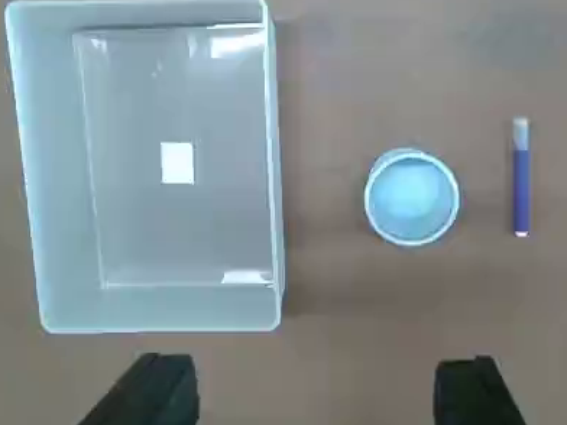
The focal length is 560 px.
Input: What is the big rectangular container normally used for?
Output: It is normally used for storing or holding items.
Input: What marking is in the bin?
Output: There is a plain white rectangular patch near the middle of its base.
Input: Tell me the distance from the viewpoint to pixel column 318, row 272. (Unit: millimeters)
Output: 653 mm
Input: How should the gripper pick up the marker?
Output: Close the fingers gently across its narrow width, near the middle of its body.
